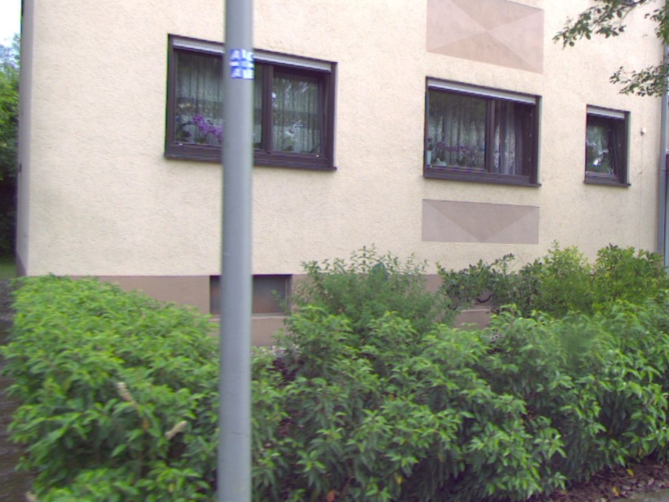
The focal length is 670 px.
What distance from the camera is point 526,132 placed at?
31.1 feet

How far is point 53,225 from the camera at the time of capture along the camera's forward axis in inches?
270

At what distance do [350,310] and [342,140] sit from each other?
3105mm

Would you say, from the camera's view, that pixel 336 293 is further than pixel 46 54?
No

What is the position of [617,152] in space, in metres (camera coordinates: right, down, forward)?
(4.46, -1.49, 10.28)

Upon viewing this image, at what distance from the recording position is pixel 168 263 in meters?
7.31

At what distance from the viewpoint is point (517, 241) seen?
9351 millimetres

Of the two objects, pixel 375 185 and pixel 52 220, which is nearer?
pixel 52 220

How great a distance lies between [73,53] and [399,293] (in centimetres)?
397

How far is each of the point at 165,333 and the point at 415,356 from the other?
2.70m

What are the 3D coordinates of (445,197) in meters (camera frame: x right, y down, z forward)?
(1.47, -0.68, 8.82)

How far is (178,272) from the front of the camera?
291 inches

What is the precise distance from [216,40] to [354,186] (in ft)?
19.4

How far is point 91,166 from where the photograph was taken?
275 inches

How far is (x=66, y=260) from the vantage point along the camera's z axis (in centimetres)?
690

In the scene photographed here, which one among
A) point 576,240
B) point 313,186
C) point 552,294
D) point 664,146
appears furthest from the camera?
point 664,146

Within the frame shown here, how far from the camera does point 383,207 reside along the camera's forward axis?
8.41 meters

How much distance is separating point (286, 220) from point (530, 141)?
3893 millimetres

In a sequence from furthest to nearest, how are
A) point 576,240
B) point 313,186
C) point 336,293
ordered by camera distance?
point 576,240 → point 313,186 → point 336,293

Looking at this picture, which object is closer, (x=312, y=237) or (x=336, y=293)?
(x=336, y=293)

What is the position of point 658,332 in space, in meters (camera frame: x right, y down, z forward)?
(1.96, 0.47, 3.94)

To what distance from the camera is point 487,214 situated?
358 inches

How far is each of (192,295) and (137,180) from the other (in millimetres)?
1307
